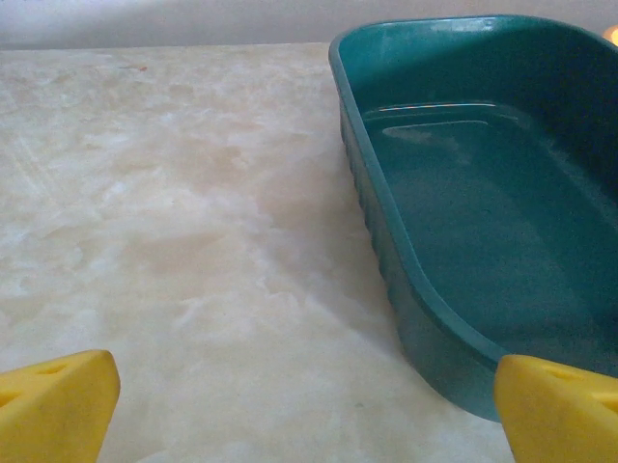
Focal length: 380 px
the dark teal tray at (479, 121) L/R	Right
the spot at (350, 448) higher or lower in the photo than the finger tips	Lower
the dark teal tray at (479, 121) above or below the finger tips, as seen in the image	Above
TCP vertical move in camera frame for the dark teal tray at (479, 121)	Up
